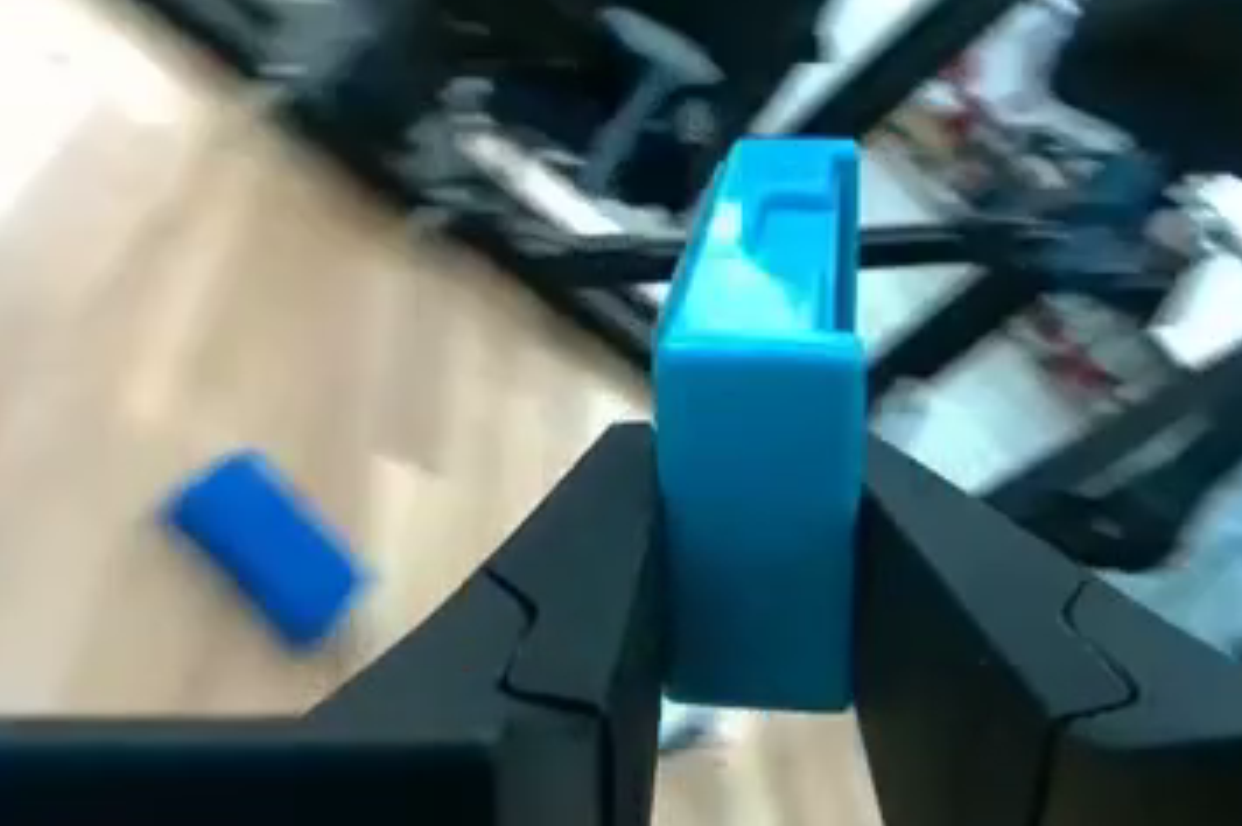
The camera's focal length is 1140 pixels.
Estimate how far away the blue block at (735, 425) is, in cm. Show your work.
Physical size ≈ 1.6 cm
Edge pixels: (655, 425), (862, 425)
Size in pixels = 862 - 655 = 207 px
Depth = focal length · physical size / size in pixels = 1140 · 1.6 / 207 = 8.8 cm
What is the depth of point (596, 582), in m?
0.074
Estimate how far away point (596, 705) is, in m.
0.060
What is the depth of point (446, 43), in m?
0.589
